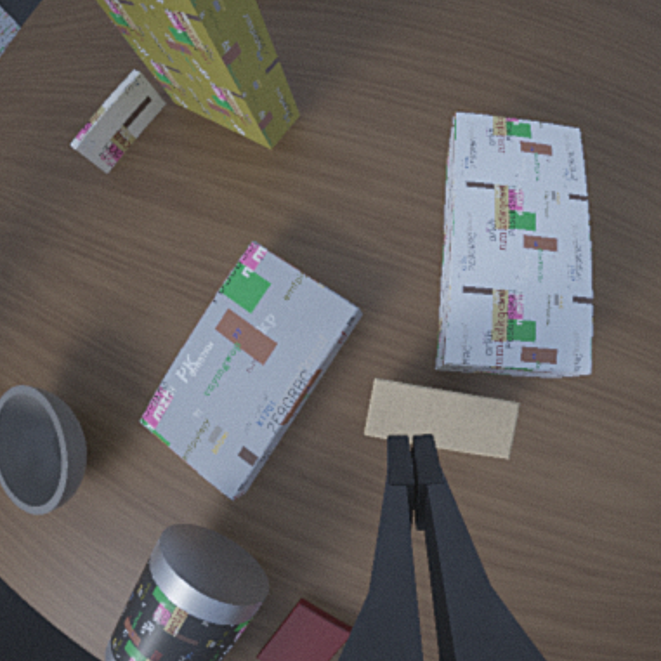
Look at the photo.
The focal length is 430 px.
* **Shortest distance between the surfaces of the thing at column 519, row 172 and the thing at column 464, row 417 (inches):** 0.4
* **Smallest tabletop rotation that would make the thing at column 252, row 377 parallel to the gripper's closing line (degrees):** 56
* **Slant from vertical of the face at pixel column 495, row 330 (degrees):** 90
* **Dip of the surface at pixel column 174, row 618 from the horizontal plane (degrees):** 3
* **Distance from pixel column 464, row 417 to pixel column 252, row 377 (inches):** 4.6
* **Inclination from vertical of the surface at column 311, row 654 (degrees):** 90
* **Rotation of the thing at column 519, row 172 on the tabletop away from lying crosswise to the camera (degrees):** 84
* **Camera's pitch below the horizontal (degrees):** 77
